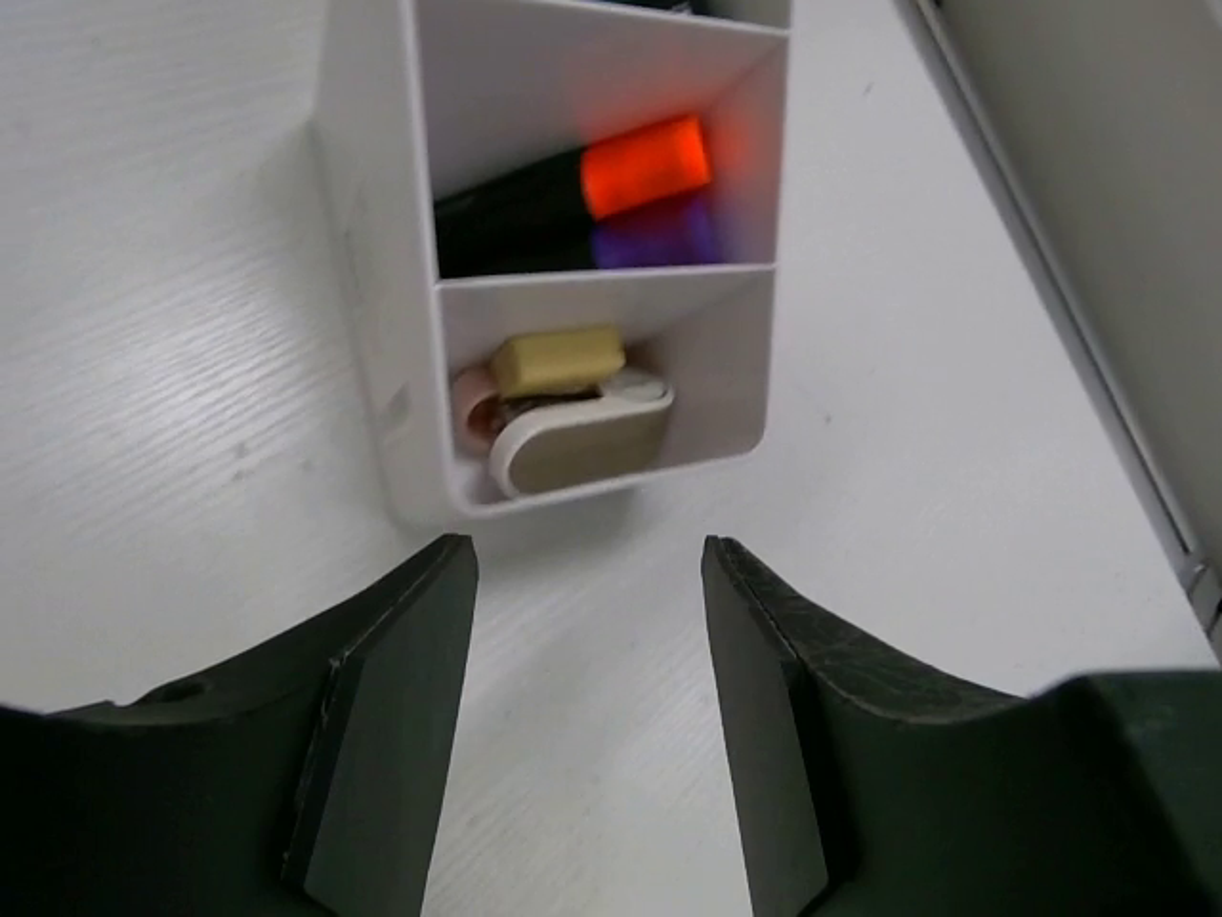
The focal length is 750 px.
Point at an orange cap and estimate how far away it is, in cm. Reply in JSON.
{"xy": [642, 167], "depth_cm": 19.6}
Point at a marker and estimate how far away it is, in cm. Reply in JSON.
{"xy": [554, 199], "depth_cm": 20.3}
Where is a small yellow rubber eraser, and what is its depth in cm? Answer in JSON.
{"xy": [558, 362], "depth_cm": 20.7}
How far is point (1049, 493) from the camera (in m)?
0.384
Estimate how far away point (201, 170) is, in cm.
21.9
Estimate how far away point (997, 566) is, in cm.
35.8
